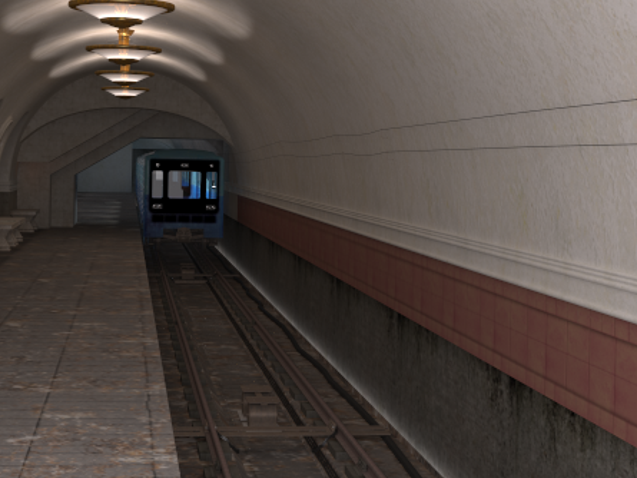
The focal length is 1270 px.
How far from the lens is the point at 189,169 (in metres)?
34.4

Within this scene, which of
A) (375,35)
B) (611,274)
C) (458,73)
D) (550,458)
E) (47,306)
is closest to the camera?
(611,274)

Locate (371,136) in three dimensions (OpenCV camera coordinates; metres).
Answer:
(0.57, -1.12, 13.80)

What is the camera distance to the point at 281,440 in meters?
13.6

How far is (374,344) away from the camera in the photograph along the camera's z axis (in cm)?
1490

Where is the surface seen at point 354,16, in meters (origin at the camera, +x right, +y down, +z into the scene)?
(0.32, -2.01, 11.39)

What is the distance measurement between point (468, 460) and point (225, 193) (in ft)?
85.3

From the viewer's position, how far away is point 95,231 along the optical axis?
104ft

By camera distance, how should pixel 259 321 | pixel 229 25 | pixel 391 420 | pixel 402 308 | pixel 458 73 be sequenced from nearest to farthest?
pixel 458 73
pixel 402 308
pixel 391 420
pixel 229 25
pixel 259 321

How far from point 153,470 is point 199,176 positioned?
2722 cm

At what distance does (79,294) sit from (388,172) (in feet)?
18.0

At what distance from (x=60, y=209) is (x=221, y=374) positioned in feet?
54.5

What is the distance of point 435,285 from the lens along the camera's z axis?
455 inches

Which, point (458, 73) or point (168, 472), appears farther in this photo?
point (458, 73)

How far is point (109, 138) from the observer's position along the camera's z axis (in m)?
32.5

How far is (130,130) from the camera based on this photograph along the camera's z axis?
33324 millimetres

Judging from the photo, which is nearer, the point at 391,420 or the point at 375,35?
the point at 375,35

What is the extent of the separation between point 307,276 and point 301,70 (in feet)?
17.2

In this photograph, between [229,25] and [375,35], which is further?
[229,25]

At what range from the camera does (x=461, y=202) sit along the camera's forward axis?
10.6 meters

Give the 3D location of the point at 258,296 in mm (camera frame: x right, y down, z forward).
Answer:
(-1266, 1209, 26709)

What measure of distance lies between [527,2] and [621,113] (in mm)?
986

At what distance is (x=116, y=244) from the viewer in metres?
27.0
